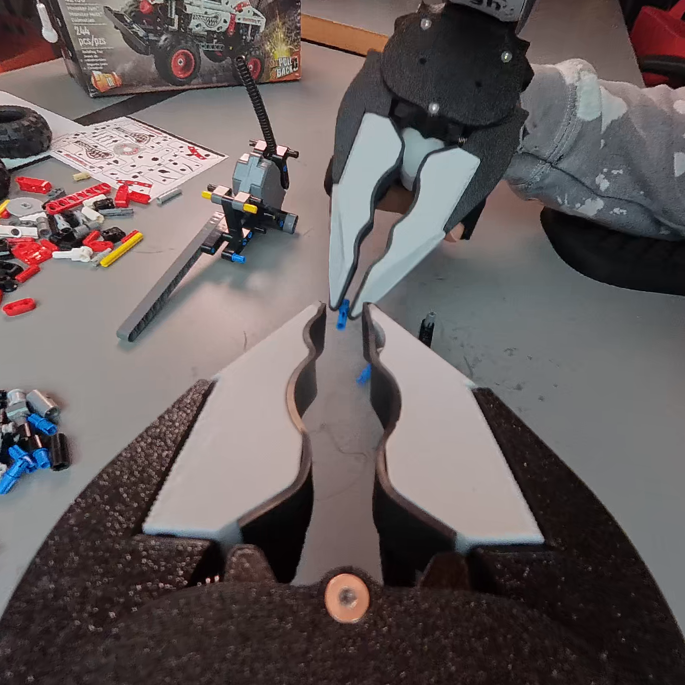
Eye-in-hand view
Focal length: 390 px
I want to know how far the spot at pixel [442, 477] is from the camera. Answer in a sentence.
From where the picture was taken, the spot at pixel [442, 477] is about 7.2 cm away.
How far does the camera sit from the spot at pixel [352, 54]? Answer in a sentence.
From where the picture was taken, the spot at pixel [352, 54] is about 65.4 cm away.
depth from camera for the spot at pixel [95, 222]
Answer in a sentence.
The spot at pixel [95, 222] appears at a camera distance of 28.7 cm.
How far does the spot at pixel [339, 474] lie from the point of view of this shot? Answer in a sentence.
The distance between the camera and the spot at pixel [339, 474] comes out to 19.3 cm.
Depth estimate for the spot at pixel [570, 483], please. Answer in a sentence.
Looking through the camera, the spot at pixel [570, 483] is about 7.1 cm away.
Is the spot at pixel [416, 485] less than 6 cm from the camera? Answer yes or no.
No.
Next, the distance between the spot at pixel [352, 54] and the spot at pixel [95, 222]. Answer in a sentence.
As the crow flies, the spot at pixel [352, 54] to the spot at pixel [95, 222] is 57.2 cm.
